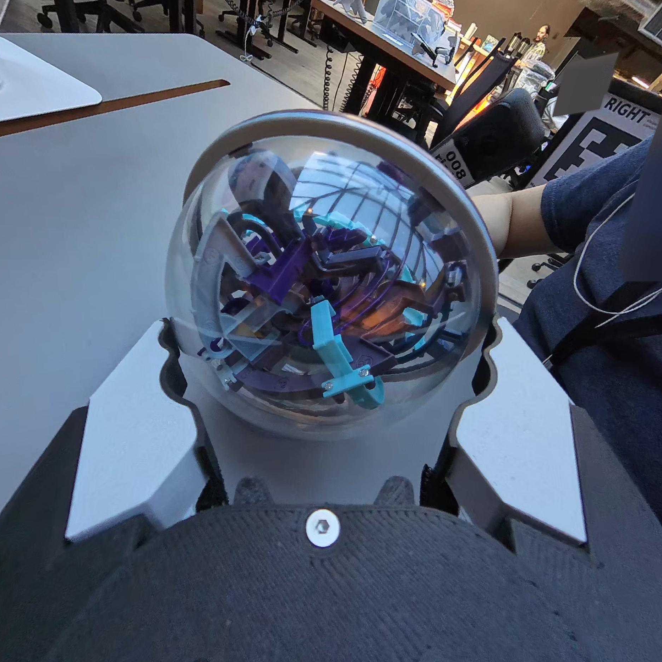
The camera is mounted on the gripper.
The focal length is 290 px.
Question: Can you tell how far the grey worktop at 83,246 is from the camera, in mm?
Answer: 234 millimetres.

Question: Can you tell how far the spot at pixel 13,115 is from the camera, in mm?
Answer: 282 millimetres.

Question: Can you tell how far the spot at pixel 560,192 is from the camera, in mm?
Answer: 367 millimetres.

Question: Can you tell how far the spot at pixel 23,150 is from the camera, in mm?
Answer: 268 millimetres.

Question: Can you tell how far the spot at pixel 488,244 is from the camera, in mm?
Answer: 109 millimetres.

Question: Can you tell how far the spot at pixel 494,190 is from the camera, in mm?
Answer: 3635 millimetres.

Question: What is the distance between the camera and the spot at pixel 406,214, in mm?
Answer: 110 millimetres.

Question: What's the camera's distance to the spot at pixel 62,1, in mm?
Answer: 1549 millimetres.

